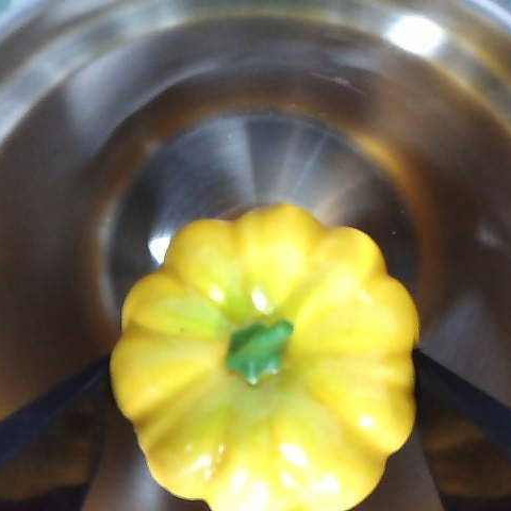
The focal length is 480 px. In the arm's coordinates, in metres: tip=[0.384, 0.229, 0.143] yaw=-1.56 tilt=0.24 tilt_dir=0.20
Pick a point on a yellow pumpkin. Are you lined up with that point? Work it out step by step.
Yellow pumpkin: at (263, 363)
Spot straight below the gripper: (264, 369)
Gap right in the picture ≈ 0.001 m
Gap up in the picture ≈ 0.010 m
Picture right, in the arm's axes = (cos(yaw), sin(yaw)) = (cos(-1.56), sin(-1.56)) = (0.011, -1.000)
Picture up, in the arm's axes = (-sin(yaw), cos(yaw)) = (1.000, 0.011)
Move = gap right · picture right + gap up · picture up = 0.001 · (0.011, -1.000) + 0.010 · (1.000, 0.011) = (0.010, -0.001) m
Goal = tip + move = (0.384, 0.229) + (0.010, -0.001) = (0.394, 0.228) m
Length of the move = √(0.010² + (-0.001)²) = 0.010 m
Lined up (within 0.02 m)? 0.010 < 0.02, so yes
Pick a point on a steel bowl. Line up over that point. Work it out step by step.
Steel bowl: at (40, 212)
Spot straight below the gripper: (264, 369)
Gap right in the picture ≈ -0.067 m
Gap up in the picture ≈ 0.038 m
Picture right, in the arm's axes = (cos(yaw), sin(yaw)) = (cos(-1.56), sin(-1.56)) = (0.011, -1.000)
Picture up, in the arm's axes = (-sin(yaw), cos(yaw)) = (1.000, 0.011)
Move = gap right · picture right + gap up · picture up = -0.067 · (0.011, -1.000) + 0.038 · (1.000, 0.011) = (0.037, 0.067) m
Goal = tip + move = (0.384, 0.229) + (0.037, 0.067) = (0.421, 0.296) m
Length of the move = √(0.037² + 0.067²) = 0.077 m
Lined up before the move (within 0.02 m)? 0.077 ≥ 0.02, so no
